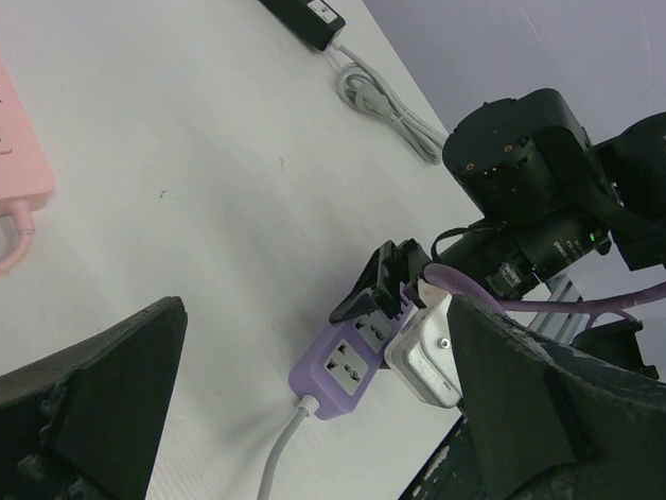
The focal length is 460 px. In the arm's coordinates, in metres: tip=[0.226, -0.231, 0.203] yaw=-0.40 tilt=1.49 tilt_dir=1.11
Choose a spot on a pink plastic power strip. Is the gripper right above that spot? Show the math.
Pink plastic power strip: pixel (6, 175)
Where the gripper would land: (141, 421)
Gap right in the picture ≈ -0.115 m
Gap up in the picture ≈ 0.120 m
Picture right, in the arm's axes = (cos(yaw), sin(yaw)) = (cos(-0.40), sin(-0.40)) = (0.921, -0.389)
Picture up, in the arm's axes = (-sin(yaw), cos(yaw)) = (0.389, 0.921)
Move = gap right × picture right + gap up × picture up = -0.115 × (0.921, -0.389) + 0.120 × (0.389, 0.921) = (-0.059, 0.155) m
Target = tip + move = (0.226, -0.231) + (-0.059, 0.155) = (0.167, -0.076) m
Length of the move = √((-0.059)² + 0.155²) = 0.166 m
Lined up (within 0.02 m)? 0.166 ≥ 0.02, so no
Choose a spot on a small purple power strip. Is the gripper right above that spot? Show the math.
Small purple power strip: pixel (342, 361)
Where the gripper would land: (141, 421)
Gap right in the picture ≈ 0.136 m
Gap up in the picture ≈ 0.056 m
Picture right, in the arm's axes = (cos(yaw), sin(yaw)) = (cos(-0.40), sin(-0.40)) = (0.921, -0.389)
Picture up, in the arm's axes = (-sin(yaw), cos(yaw)) = (0.389, 0.921)
Move = gap right × picture right + gap up × picture up = 0.136 × (0.921, -0.389) + 0.056 × (0.389, 0.921) = (0.147, -0.001) m
Target = tip + move = (0.226, -0.231) + (0.147, -0.001) = (0.373, -0.232) m
Length of the move = √(0.147² + (-0.001)²) = 0.147 m
Lined up (within 0.02 m)? 0.147 ≥ 0.02, so no
